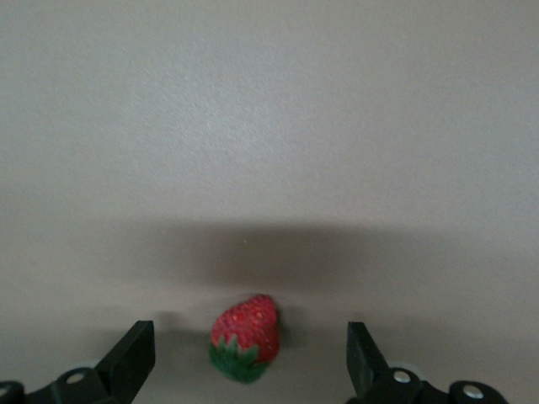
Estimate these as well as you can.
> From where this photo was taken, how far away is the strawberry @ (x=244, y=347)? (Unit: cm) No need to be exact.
14
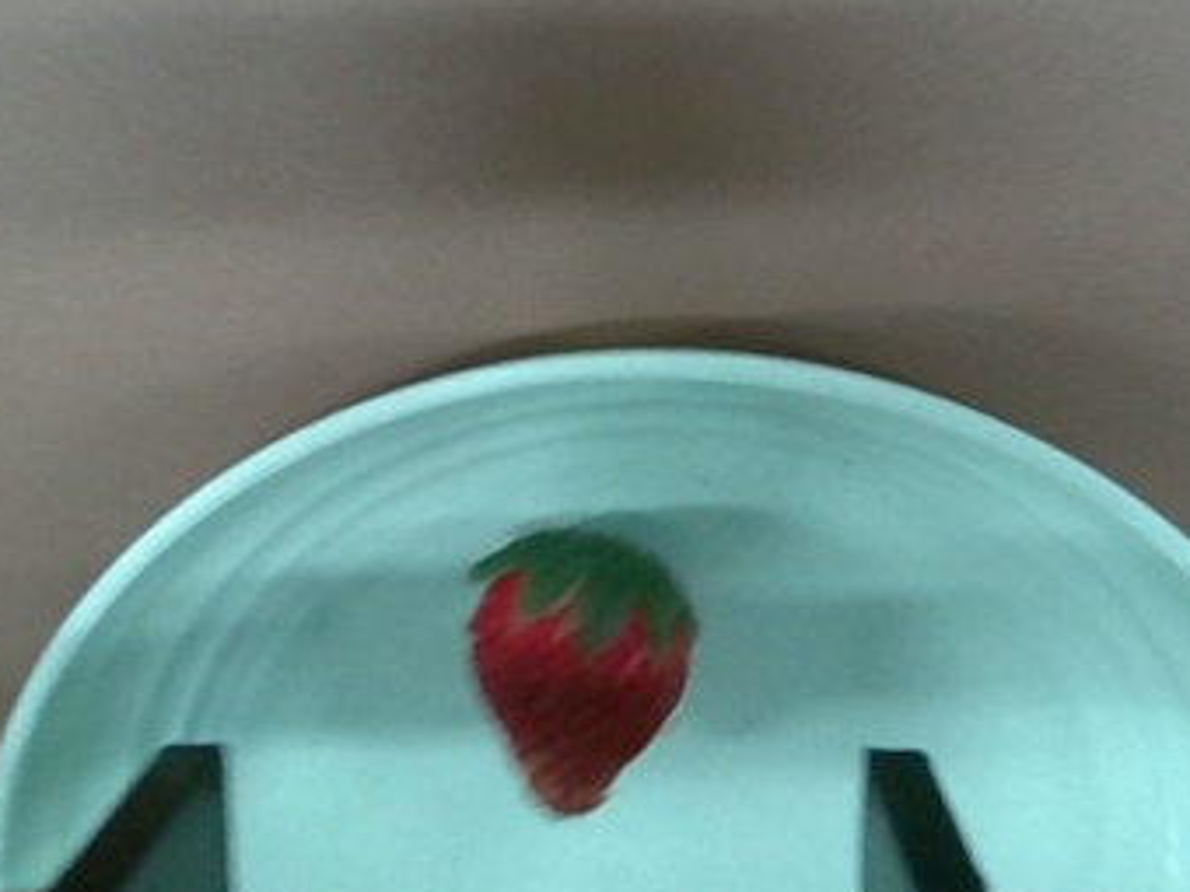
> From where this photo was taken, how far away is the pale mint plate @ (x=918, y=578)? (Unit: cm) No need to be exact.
19
